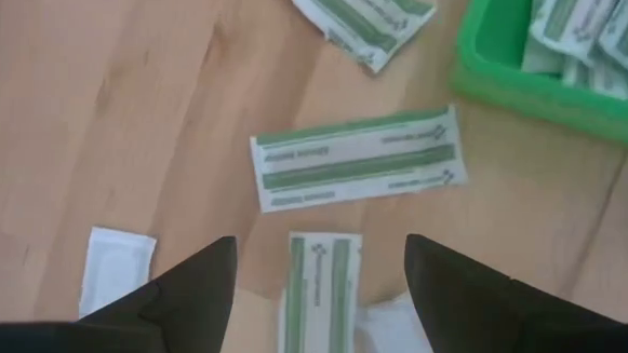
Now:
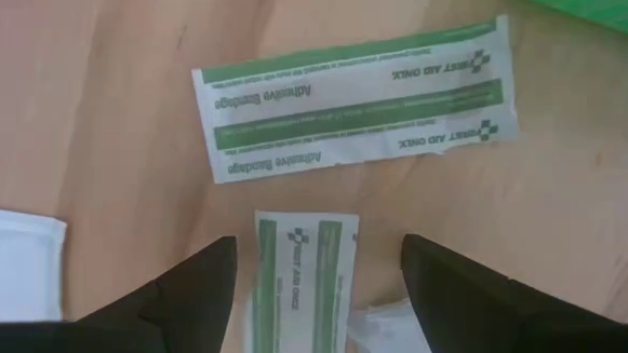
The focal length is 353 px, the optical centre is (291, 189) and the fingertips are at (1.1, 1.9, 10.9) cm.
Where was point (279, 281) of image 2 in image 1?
[305, 281]
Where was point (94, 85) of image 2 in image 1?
[183, 145]
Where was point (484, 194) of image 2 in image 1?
[449, 221]
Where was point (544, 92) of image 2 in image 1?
[484, 152]
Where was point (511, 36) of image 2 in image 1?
[458, 117]
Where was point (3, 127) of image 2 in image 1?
[120, 173]
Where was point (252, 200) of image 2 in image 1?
[287, 224]
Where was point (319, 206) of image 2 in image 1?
[334, 228]
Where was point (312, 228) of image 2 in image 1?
[329, 244]
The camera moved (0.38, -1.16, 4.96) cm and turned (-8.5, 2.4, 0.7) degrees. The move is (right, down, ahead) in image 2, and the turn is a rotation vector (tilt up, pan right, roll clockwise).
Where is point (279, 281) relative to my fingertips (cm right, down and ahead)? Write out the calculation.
Match in image 1: (305, 281)
Lens distortion: small
With the camera's turn undone = (305, 281) rotated by (8.5, -2.4, -0.7) degrees = (291, 227)
Disparity in y = 227 - 281 = -54 px
Pixels from centre = 227 - 189 = 38 px
Depth = (focal length × move down - pixels from centre × move ahead) / disparity = (353 × (-1.16) - 38 × 4.96) / (-54) = (-409.48 - 188.48) / (-54) = -597.96 / (-54) = 11.1 cm
Right of the camera = (x - centre x) × depth / focal length = (279 - 291) × 11.1 / 353 = -0.4 cm
Down from the camera = (y - centre y) × depth / focal length = (281 - 189) × 11.1 / 353 = 2.9 cm
From the fingertips = (right, down, depth) - fingertips = (-0.4, 2.9, 11.1) - (1.1, 1.9, 10.9) = (-1.5, 1.0, 0.2) cm
Is that point where the fingertips would close? maybe
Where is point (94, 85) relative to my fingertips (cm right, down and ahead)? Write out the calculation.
Match in image 1: (183, 145)
Lens distortion: small
With the camera's turn undone = (183, 145) rotated by (8.5, -2.4, -0.7) degrees = (162, 91)
Disparity in x = 162 - 94 = 68 px
Pixels from centre = 162 - 291 = -129 px
Depth = (focal length × move right - pixels from centre × move ahead) / disparity = (353 × 0.38 - (-129) × 4.96) / 68 = (134.14 - (-639.84)) / 68 = 773.98 / 68 = 11.4 cm
Right of the camera = (x - centre x) × depth / focal length = (94 - 291) × 11.4 / 353 = -6.4 cm
Down from the camera = (y - centre y) × depth / focal length = (85 - 189) × 11.4 / 353 = -3.4 cm
From the fingertips = (right, down, depth) - fingertips = (-6.4, -3.4, 11.4) - (1.1, 1.9, 10.9) = (-7.5, -5.3, 0.5) cm
Is that point where the fingertips would close? no
